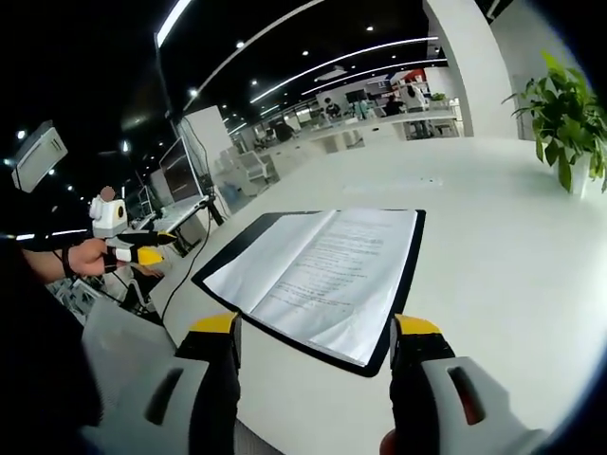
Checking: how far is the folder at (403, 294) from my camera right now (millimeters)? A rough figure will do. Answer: approx. 226 mm
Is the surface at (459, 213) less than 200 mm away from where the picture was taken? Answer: no
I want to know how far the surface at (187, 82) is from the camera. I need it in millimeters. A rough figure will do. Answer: approx. 2475 mm
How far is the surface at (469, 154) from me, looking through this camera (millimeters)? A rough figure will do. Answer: approx. 511 mm
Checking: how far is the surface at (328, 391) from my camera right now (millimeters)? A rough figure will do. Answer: approx. 156 mm
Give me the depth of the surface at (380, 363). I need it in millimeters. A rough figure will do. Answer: approx. 164 mm
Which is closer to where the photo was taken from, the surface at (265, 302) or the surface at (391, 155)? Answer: the surface at (265, 302)
